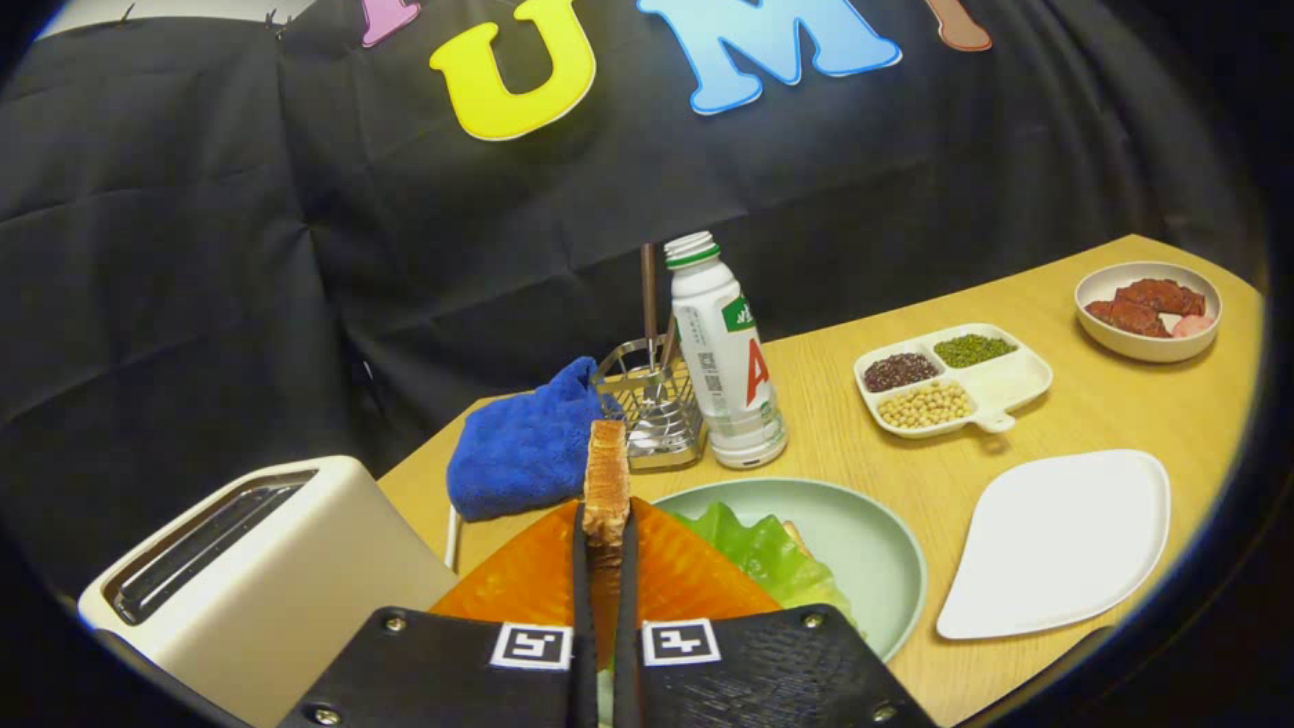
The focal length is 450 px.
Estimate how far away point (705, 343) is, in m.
0.305
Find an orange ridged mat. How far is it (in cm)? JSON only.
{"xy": [526, 578], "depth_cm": 8.9}
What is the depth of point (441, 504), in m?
0.388
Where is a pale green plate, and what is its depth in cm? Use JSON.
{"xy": [879, 543], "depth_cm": 17.7}
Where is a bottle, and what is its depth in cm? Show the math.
Position in the image: (727, 357)
Endpoints: (687, 361), (758, 340)
Size in pixels = √((758 − 687)² + (361 − 340)²) = 74 px
Actual size ≈ 5.3 cm
Distance from the camera = focal length × actual size / size in pixels = 450 × 5.3 / 74 = 32.2 cm
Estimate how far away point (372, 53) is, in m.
0.696
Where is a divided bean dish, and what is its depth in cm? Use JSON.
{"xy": [952, 377], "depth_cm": 28.9}
